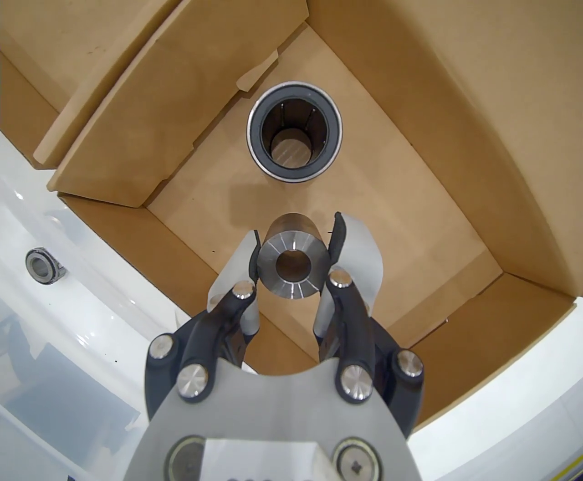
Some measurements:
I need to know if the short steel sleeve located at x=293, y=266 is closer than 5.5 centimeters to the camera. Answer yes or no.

no

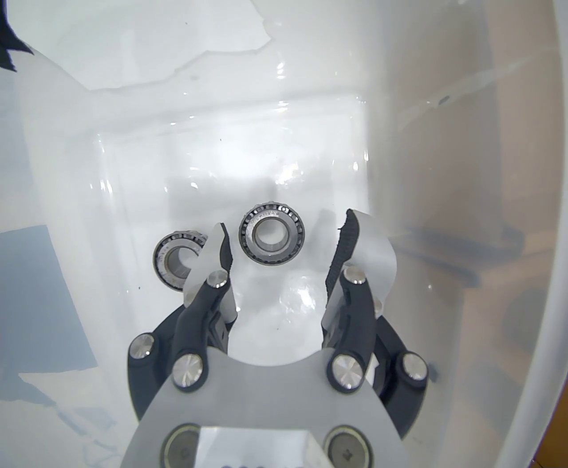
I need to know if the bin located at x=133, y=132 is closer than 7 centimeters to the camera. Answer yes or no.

no

